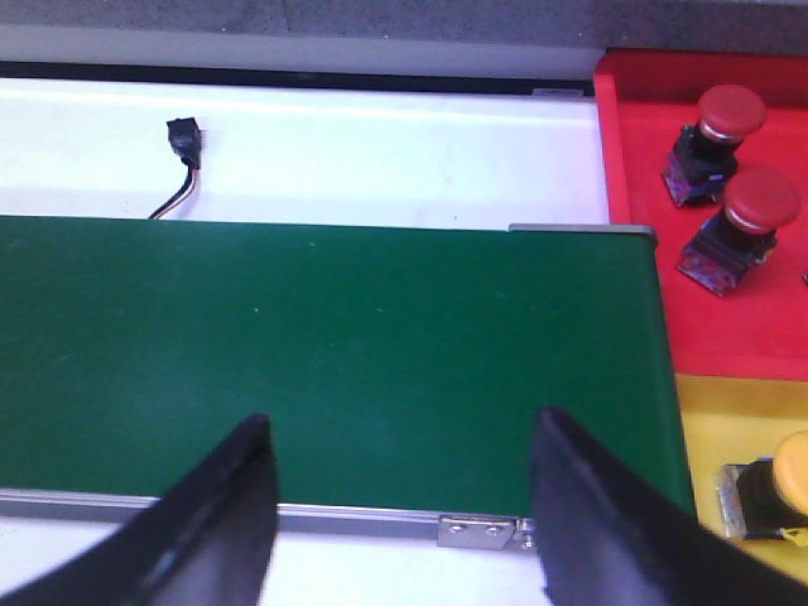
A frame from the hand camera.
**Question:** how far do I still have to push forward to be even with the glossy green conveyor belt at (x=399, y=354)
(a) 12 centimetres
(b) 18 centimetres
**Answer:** b

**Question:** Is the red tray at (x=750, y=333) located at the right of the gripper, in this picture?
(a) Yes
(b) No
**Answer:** a

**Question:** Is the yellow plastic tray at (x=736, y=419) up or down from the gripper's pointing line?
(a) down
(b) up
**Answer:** a

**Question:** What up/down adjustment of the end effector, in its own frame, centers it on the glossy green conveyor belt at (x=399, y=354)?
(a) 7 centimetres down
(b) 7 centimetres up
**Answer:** a

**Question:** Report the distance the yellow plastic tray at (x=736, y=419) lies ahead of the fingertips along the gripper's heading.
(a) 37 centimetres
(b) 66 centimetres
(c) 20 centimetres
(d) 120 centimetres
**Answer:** c

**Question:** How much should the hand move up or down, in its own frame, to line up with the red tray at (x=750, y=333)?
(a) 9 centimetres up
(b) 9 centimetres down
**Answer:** b

